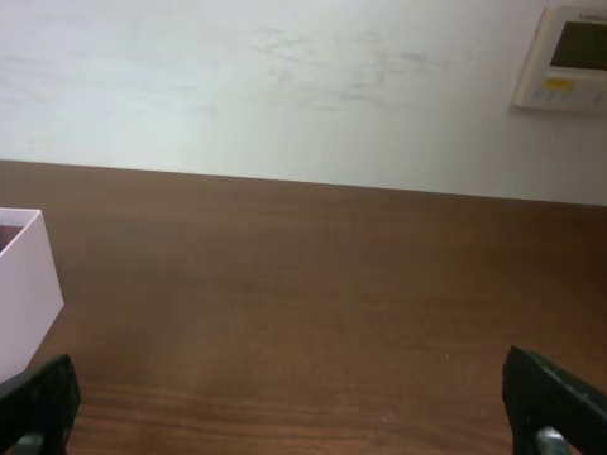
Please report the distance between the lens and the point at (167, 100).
56.6 centimetres
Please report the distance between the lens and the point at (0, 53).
52.2 centimetres
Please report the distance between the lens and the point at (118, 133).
58.3 centimetres
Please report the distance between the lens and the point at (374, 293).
40.9 centimetres
